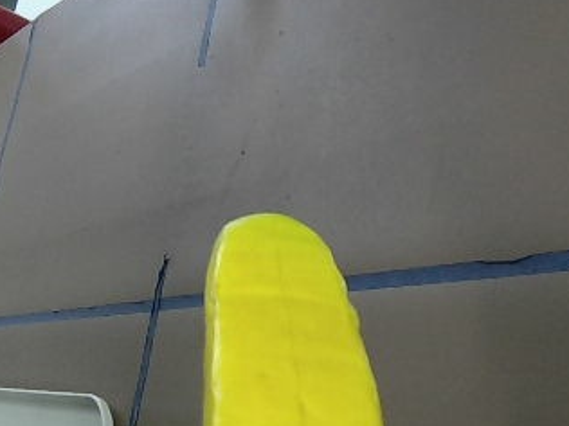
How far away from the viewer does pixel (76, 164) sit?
81.7 cm or so.

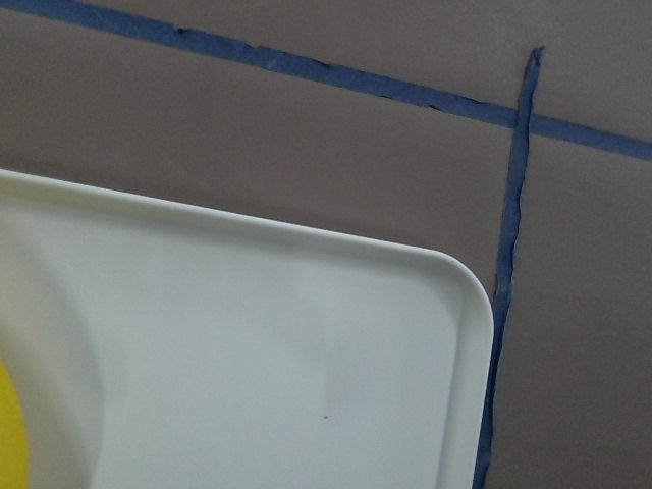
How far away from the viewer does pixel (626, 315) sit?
23.9 cm or so.

